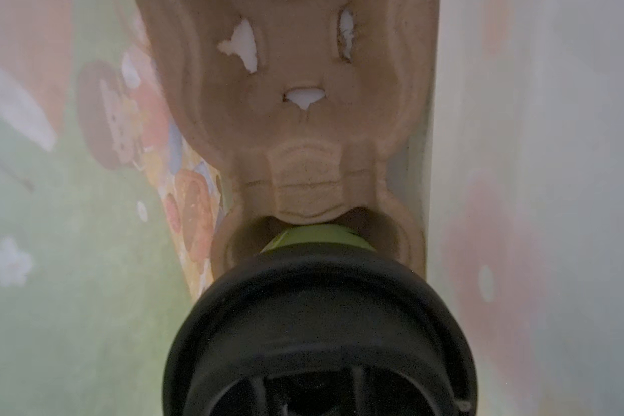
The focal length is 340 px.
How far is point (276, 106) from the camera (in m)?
0.17
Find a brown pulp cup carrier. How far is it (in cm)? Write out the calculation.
Location: (302, 162)
Edge pixels: (170, 109), (422, 109)
Size in the image = 422 - 170 = 252 px
Physical size ≈ 10.3 cm
Distance = focal length * physical size / size in the image = 340 * 10.3 / 252 = 13.9 cm
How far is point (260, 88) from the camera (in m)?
0.16
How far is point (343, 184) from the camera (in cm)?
15.4
